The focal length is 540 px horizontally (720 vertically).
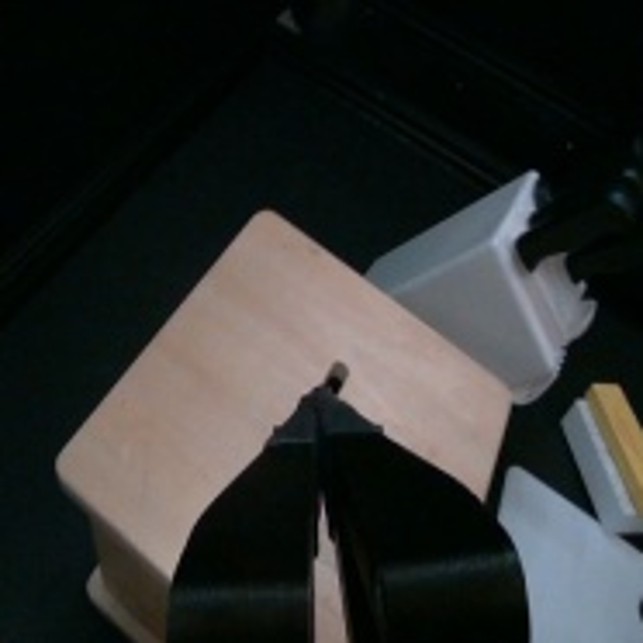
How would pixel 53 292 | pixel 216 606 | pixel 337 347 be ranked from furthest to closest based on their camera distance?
pixel 53 292 → pixel 337 347 → pixel 216 606

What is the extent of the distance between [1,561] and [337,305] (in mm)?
192

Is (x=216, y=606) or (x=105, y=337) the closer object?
(x=216, y=606)

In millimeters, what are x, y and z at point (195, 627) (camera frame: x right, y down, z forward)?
(-16, 30, 69)

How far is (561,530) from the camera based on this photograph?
0.35 metres

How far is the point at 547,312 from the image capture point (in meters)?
0.28

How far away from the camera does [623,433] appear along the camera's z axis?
1.209 ft

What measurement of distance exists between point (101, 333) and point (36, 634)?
0.14m

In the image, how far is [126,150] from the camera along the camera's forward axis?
0.40 metres

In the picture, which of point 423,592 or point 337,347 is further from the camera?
point 337,347

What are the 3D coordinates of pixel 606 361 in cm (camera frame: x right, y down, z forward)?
(23.3, 2.5, 44.7)

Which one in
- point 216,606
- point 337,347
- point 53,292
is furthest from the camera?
point 53,292

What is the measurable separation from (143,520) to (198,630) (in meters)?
0.14

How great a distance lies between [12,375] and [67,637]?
12.1 cm

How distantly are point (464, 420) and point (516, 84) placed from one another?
42.5 centimetres

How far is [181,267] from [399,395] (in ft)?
0.62

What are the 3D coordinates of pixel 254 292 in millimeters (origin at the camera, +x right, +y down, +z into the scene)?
(-31, -10, 251)

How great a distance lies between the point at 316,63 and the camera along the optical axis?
51.9 cm

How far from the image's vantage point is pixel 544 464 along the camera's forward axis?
0.38m

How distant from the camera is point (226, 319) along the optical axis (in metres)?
0.24

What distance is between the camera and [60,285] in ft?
1.12

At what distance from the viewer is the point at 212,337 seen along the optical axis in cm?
23.5

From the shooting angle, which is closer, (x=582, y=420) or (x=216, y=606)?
(x=216, y=606)
